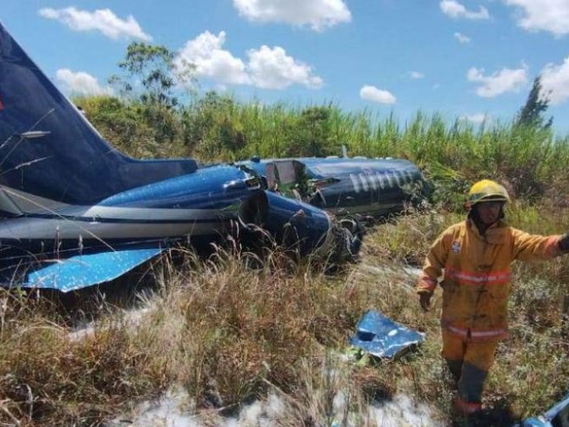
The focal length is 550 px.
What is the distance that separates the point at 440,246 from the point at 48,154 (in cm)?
353

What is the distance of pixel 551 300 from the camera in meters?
4.96

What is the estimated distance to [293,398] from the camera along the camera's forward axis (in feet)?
11.3

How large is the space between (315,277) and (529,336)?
1992mm

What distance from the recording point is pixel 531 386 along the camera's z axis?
3.74m

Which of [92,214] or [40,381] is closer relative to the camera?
[40,381]

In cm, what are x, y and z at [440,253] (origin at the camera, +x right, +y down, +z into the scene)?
(106, 27, 373)

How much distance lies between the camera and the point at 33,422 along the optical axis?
9.71ft

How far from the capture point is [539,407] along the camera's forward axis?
11.7 ft

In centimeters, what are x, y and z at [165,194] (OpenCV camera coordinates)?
(-119, -19, 547)

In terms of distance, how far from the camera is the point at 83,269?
4441mm

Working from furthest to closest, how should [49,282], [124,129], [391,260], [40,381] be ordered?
[124,129] → [391,260] → [49,282] → [40,381]

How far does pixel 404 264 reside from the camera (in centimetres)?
680

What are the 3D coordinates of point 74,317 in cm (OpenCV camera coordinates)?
(-166, 82, 431)

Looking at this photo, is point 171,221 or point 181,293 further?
point 171,221

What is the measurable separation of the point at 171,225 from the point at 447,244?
9.19ft

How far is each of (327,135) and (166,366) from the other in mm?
11651

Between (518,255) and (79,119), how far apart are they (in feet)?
13.1

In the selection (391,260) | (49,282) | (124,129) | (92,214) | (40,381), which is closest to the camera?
(40,381)

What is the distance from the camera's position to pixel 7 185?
4707mm

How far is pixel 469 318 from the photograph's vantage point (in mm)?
3579

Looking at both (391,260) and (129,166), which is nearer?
(129,166)

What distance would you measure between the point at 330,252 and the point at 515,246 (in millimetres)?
2667
